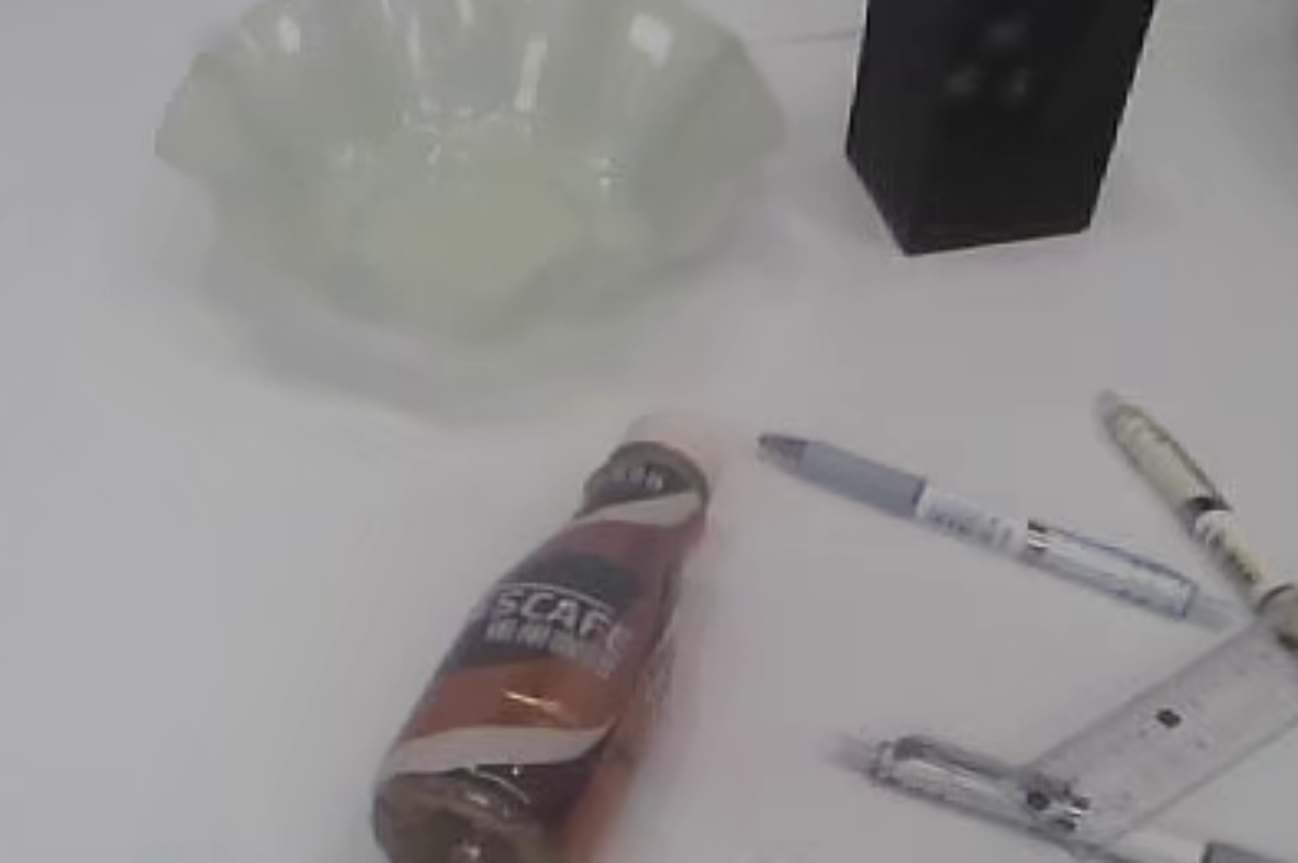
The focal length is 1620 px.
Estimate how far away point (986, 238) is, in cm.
61.0
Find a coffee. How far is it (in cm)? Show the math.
Position in the image: (545, 723)
Edge pixels: (470, 620), (650, 723)
Apparent size = sqrt((650 - 470)**2 + (723 - 620)**2) = 207 px
Actual size ~ 5.4 cm
Distance from the camera = focal length * actual size / apparent size = 1620 * 5.4 / 207 = 42.3 cm
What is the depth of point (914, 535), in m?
0.513
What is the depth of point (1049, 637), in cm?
48.3
